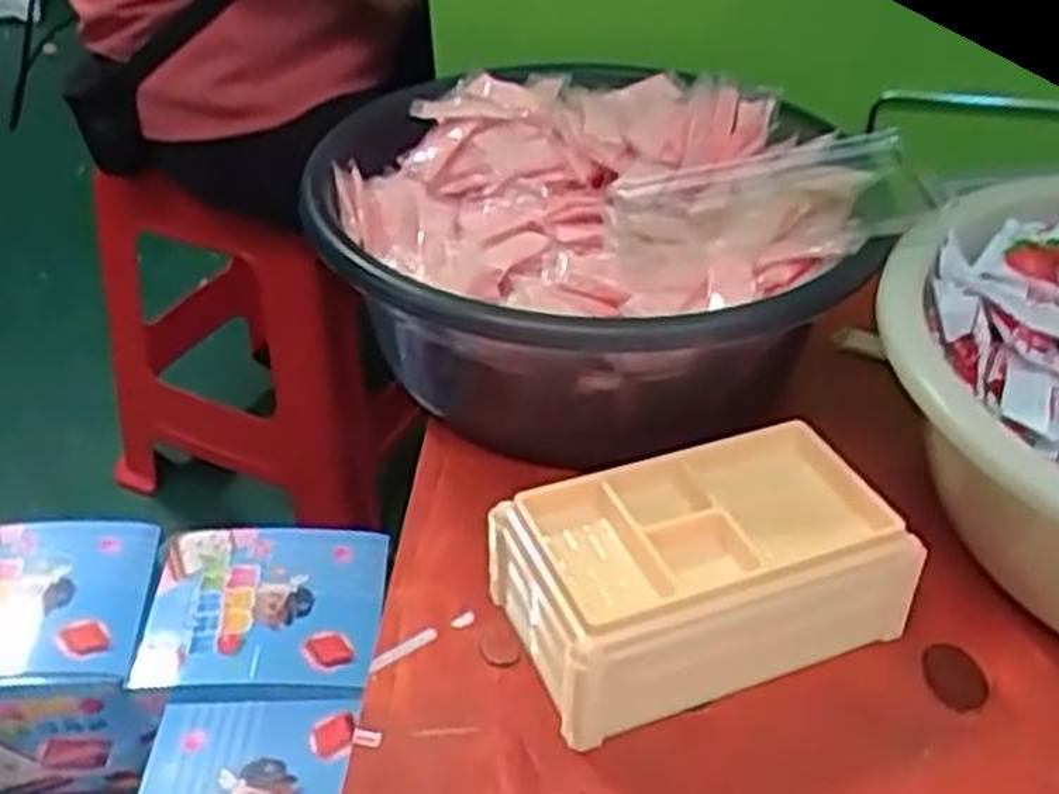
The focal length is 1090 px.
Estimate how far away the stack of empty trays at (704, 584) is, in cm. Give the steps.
Edge pixels: (516, 634), (887, 501)
Actual size ≈ 14.7 cm
Size in the image = √((887 − 516)² + (634 − 501)²) = 394 px
Depth = focal length × actual size ÷ size in the image = 1090 × 14.7 ÷ 394 = 40.7 cm
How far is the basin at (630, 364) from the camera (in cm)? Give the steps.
Edge pixels: (298, 192), (795, 368)
Actual size ≈ 25.4 cm
Size in the image = √((795 − 298)² + (368 − 192)²) = 527 px
Depth = focal length × actual size ÷ size in the image = 1090 × 25.4 ÷ 527 = 52.5 cm
